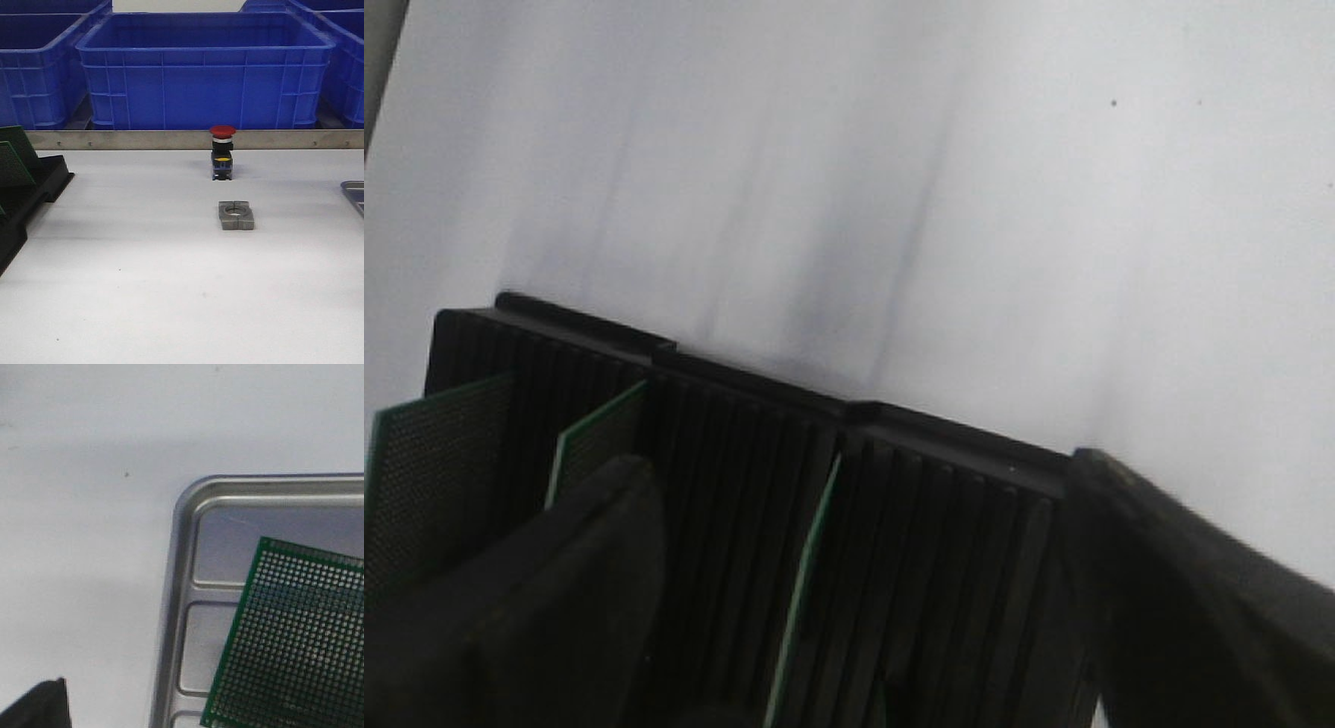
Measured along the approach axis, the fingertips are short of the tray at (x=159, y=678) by 3.0 in.
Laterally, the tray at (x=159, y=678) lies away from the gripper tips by 1.0 in to the left.
